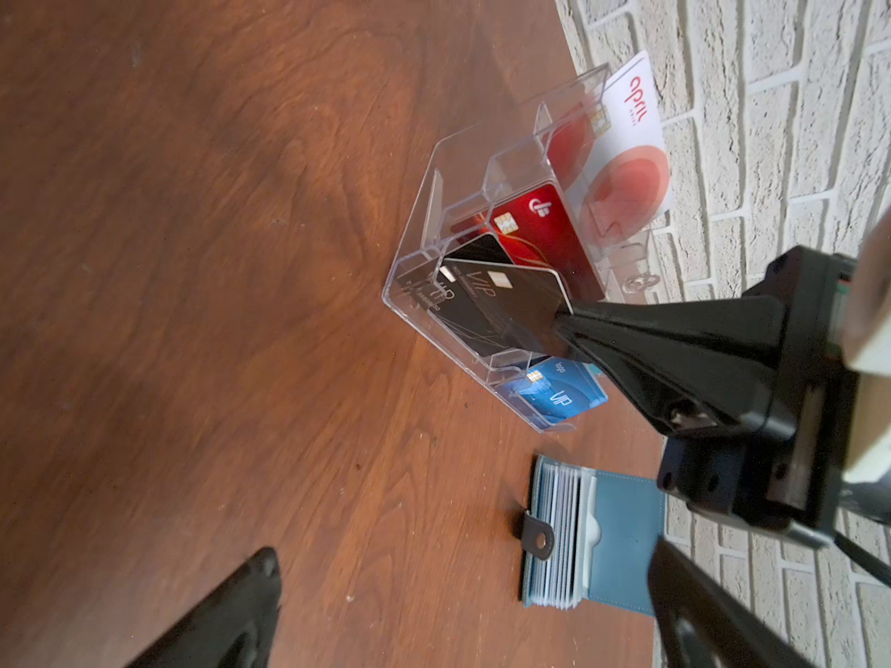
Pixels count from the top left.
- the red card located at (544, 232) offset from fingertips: Right 0.040 meters, up 0.053 meters, forward 0.123 meters.
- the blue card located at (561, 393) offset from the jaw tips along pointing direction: 0.169 meters.
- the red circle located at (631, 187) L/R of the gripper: Right.
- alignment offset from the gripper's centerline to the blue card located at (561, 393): Right 0.072 meters, down 0.064 meters.
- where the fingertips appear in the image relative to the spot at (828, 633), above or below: Above.
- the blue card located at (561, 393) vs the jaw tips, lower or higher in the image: Higher.
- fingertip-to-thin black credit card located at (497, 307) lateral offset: Right 0.018 meters.
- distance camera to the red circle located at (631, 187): 0.203 meters.
